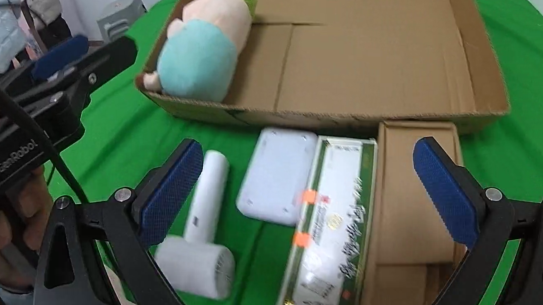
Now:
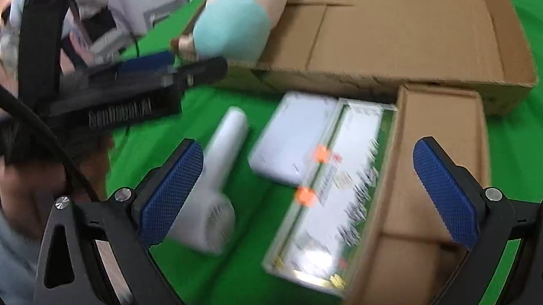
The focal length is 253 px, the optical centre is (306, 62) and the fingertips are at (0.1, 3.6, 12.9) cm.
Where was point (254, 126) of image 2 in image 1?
[234, 164]
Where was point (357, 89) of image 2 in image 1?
[335, 124]
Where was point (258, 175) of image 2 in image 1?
[248, 217]
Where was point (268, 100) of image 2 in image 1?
[242, 133]
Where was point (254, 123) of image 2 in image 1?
[233, 161]
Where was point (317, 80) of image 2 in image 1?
[294, 118]
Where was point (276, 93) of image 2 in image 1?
[250, 127]
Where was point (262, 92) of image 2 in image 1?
[235, 126]
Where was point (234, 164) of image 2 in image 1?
[221, 208]
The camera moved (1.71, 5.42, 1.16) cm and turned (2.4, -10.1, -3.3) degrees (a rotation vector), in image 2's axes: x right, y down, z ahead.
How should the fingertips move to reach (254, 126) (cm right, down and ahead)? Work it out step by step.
Match in image 1: (234, 164)
Lens distortion: too large to triangulate
Depth ≈ 27.4 cm
Right of the camera ≈ -5.9 cm
Down from the camera ≈ 7.2 cm
From the fingertips = (right, down, depth) - fingertips = (-5.9, 7.2, 27.4) - (0.1, 3.6, 12.9) = (-6.0, 3.6, 14.5) cm
Between the fingers? no
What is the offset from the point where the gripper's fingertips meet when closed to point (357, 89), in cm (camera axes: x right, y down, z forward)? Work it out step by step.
Match in image 1: (335, 124)
Lens distortion: small
With the camera's turn undone = (335, 124) rotated by (-2.4, 10.1, 3.3) degrees = (378, 141)
Parallax in y = 141 - 89 = 52 px
Pixels from centre = 141 - 62 = 79 px
Depth = (focal length · move down - pixels from centre · move ahead) / parallax = (253 · 5.42 - 79 · 1.16) / 52 = (1371.26 - 91.64) / 52 = 1279.62 / 52 = 24.6 cm
Right of the camera = (x - centre x) · depth / focal length = (357 - 306) · 24.6 / 253 = 5.0 cm
Down from the camera = (y - centre y) · depth / focal length = (89 - 62) · 24.6 / 253 = 2.6 cm
From the fingertips = (right, down, depth) - fingertips = (5.0, 2.6, 24.6) - (0.1, 3.6, 12.9) = (4.9, -1.0, 11.7) cm
Between the fingers? no
